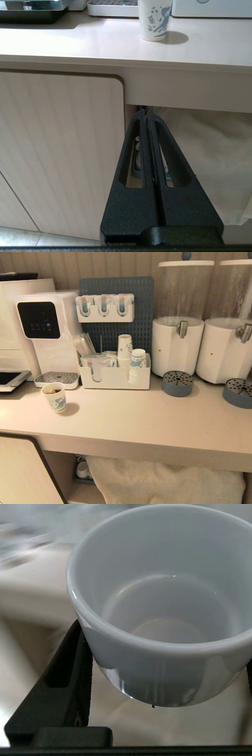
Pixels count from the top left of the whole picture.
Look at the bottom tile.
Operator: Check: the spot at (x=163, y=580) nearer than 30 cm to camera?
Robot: yes
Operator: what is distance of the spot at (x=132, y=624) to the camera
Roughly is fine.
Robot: 13 cm
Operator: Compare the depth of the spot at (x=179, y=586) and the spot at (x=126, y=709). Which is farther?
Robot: the spot at (x=126, y=709)
